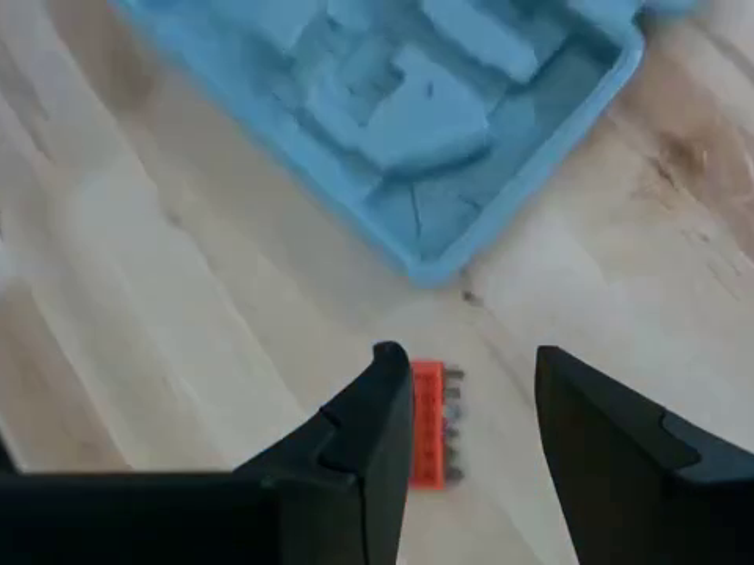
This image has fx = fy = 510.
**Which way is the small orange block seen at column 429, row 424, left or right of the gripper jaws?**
Easy: left.

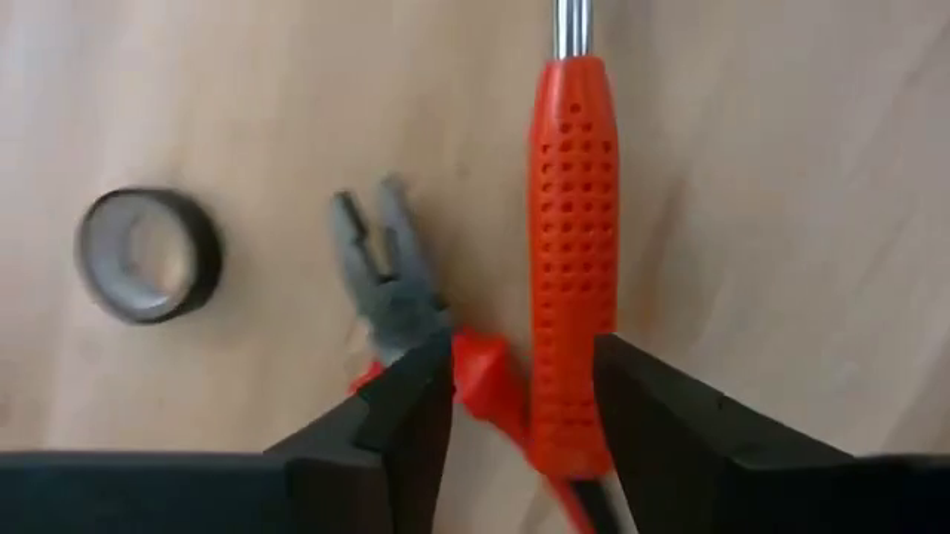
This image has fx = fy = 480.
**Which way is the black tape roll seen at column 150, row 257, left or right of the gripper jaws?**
Easy: left.

